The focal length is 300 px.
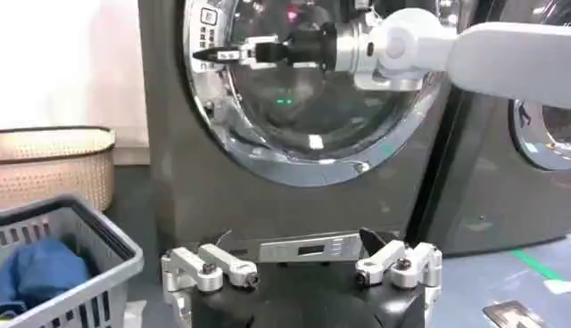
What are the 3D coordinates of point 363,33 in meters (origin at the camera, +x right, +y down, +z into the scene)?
(0.108, -0.188, 0.411)

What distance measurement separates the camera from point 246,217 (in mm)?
649

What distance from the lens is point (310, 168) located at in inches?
25.30

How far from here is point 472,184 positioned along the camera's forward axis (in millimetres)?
856

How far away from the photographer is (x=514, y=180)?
2.959 ft

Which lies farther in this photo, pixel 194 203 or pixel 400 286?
pixel 194 203

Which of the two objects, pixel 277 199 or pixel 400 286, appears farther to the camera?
pixel 277 199

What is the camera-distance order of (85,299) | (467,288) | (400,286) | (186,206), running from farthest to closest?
(467,288)
(186,206)
(85,299)
(400,286)

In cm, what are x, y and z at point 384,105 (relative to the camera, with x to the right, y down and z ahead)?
(23.0, -14.5, 68.6)

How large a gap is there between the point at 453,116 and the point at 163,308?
861 millimetres

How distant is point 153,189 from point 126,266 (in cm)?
21.0

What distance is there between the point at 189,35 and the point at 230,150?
0.21 meters

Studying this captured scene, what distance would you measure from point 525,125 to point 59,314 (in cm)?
108.6

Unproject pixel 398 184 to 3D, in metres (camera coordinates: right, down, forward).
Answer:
(0.302, 0.044, 0.793)

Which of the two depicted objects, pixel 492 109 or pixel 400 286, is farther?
pixel 492 109

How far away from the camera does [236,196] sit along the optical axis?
0.62m

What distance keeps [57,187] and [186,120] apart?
0.47 m

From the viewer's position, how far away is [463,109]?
76.7 cm

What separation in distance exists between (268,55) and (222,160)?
0.753ft

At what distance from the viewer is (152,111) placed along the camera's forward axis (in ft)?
1.78

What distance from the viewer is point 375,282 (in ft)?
0.51

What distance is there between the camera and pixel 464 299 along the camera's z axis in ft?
2.60

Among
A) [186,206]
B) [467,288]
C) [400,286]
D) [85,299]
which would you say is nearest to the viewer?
[400,286]
